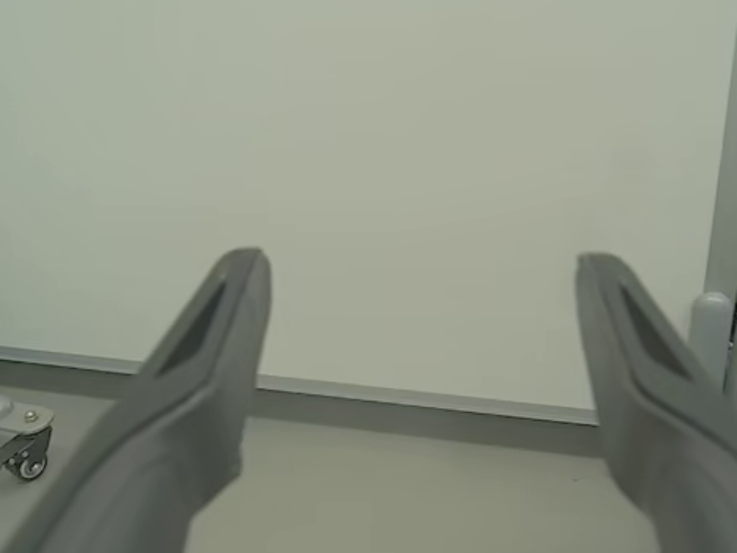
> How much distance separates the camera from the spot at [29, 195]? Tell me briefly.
The depth of the spot at [29, 195] is 94.3 centimetres.
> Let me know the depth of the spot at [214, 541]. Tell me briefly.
From the viewpoint of this photo, the spot at [214, 541] is 83.7 centimetres away.
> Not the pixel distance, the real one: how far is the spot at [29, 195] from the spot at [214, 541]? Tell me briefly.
The distance from the spot at [29, 195] to the spot at [214, 541] is 46.6 centimetres.
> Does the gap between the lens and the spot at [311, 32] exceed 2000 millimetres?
No
